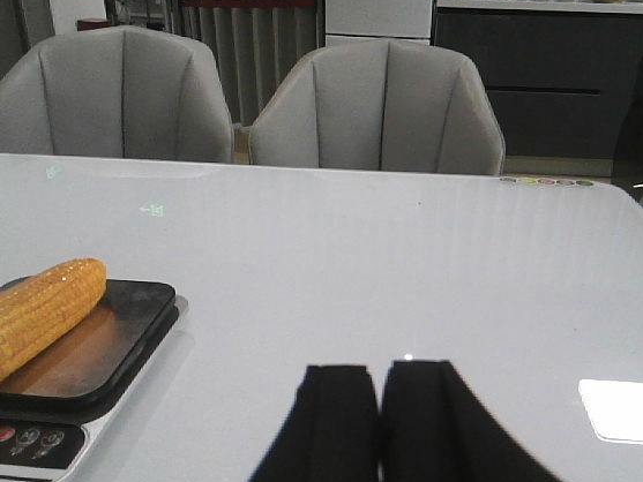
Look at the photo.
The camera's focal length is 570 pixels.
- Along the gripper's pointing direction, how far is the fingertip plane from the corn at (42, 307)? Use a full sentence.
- For the fingertips to be even with the corn at (42, 307), the arm must advance 22.8cm.
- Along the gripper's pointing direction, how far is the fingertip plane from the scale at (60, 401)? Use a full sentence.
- For the fingertips to be even with the scale at (60, 401), the arm must advance 18.3cm.
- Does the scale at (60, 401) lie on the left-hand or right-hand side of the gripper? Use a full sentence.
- In this image, the scale at (60, 401) sits on the gripper's left.
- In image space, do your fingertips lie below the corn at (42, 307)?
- Yep.
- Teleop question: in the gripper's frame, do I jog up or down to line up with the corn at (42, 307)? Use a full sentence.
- In the tool frame, the vertical direction toward the corn at (42, 307) is down.
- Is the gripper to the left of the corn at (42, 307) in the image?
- Nope.
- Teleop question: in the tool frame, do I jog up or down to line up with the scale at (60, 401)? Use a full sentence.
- In gripper coordinates, pointing straight at the scale at (60, 401) requires the gripper to move down.
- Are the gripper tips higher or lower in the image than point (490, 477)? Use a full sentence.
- In the image, the gripper tips appear higher than point (490, 477).
